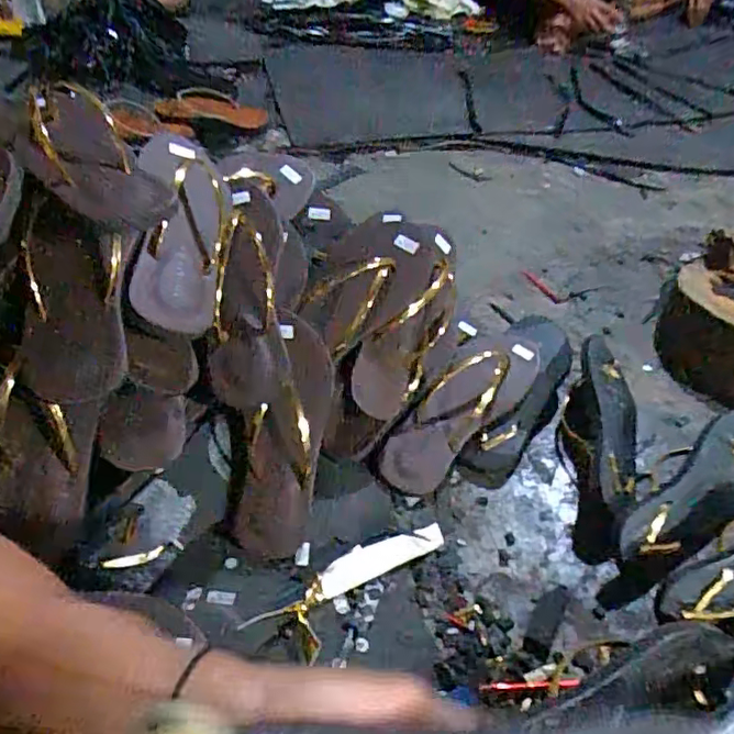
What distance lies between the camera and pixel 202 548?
580 mm

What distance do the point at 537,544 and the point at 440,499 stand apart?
0.11 metres

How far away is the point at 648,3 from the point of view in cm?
183.6

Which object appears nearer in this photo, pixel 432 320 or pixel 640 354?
pixel 432 320

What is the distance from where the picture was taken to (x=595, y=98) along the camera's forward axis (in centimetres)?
140.5

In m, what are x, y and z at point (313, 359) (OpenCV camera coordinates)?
(-0.053, -0.007, 0.618)

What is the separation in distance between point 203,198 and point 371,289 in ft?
0.59

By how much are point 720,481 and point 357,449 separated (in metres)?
0.36

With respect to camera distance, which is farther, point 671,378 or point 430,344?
point 671,378

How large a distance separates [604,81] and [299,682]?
1.53m

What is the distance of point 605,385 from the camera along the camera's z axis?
0.72 m

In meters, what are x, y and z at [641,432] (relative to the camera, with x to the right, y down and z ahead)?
(0.324, 0.077, 0.740)

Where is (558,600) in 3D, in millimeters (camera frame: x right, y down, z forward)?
(179, 218, 585)

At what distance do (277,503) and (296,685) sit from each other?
37.0cm

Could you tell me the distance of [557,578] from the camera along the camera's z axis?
1.976 feet

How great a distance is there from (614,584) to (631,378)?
313mm

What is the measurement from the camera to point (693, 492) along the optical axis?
0.61m

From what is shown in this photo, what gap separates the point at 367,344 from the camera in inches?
25.57

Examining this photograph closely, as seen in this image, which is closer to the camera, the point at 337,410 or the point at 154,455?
the point at 154,455

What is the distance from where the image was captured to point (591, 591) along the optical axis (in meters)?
0.59

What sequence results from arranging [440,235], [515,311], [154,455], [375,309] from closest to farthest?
1. [154,455]
2. [375,309]
3. [440,235]
4. [515,311]

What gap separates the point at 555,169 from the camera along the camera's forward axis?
126.6cm

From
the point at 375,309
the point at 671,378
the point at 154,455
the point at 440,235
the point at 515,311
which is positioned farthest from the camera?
the point at 515,311
